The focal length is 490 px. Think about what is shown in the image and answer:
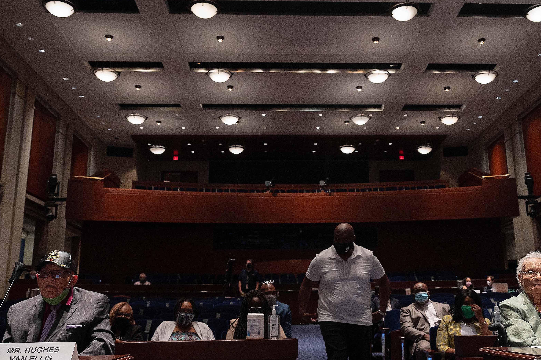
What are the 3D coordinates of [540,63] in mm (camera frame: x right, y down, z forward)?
(7173, -3094, 12780)

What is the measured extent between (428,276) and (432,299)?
691 centimetres

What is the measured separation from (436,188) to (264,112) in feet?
20.2

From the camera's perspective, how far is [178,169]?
834 inches

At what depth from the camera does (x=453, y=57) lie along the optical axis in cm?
1259

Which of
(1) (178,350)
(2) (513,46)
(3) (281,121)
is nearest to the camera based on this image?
(1) (178,350)

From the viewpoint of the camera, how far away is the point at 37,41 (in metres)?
12.2

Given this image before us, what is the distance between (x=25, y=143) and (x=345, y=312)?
1213cm

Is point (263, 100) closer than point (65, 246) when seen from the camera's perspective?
Yes

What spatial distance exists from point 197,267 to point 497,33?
1205cm

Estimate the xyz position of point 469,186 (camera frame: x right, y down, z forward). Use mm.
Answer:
(6608, 211, 15993)

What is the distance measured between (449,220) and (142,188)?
419 inches

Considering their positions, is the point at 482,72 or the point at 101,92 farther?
the point at 101,92

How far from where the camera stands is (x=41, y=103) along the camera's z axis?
47.2ft

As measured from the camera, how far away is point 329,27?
11.2 metres

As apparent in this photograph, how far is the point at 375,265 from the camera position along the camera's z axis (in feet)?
12.0

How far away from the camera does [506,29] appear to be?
11.2 m

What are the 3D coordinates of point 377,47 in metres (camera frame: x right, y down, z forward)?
(2.65, -3.27, 12.06)

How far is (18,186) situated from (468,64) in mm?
12281

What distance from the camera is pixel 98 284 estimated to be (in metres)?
12.4

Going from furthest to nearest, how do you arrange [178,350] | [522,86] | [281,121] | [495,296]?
[281,121]
[522,86]
[495,296]
[178,350]

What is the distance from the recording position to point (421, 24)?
36.3 ft
